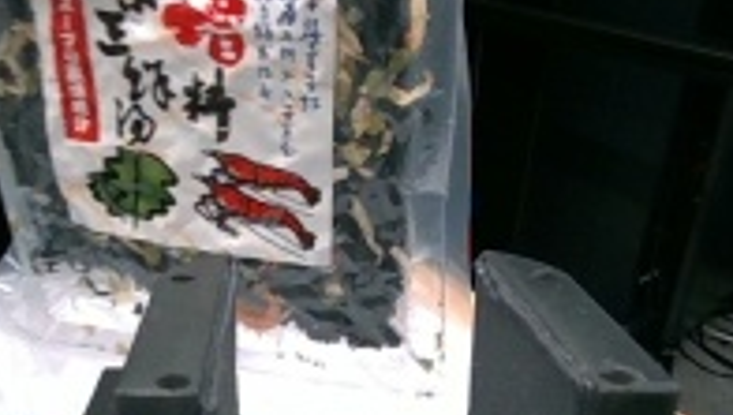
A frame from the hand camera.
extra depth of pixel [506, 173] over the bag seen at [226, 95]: 146 centimetres
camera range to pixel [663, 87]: 158 centimetres
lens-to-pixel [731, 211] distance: 175 centimetres
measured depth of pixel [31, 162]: 28 centimetres
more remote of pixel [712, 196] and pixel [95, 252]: pixel [712, 196]
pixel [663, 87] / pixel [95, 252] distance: 147 centimetres
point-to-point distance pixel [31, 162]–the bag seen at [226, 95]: 8 centimetres
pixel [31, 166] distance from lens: 28 centimetres
